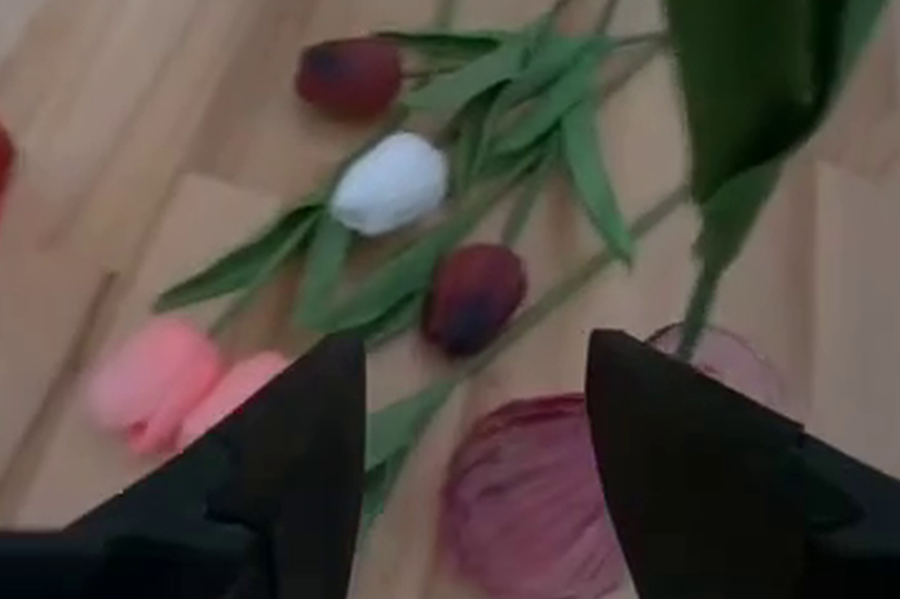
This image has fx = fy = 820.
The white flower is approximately 32 millimetres in width.
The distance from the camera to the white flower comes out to 313 millimetres.
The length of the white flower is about 48 millimetres.
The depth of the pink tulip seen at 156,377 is 281 millimetres.
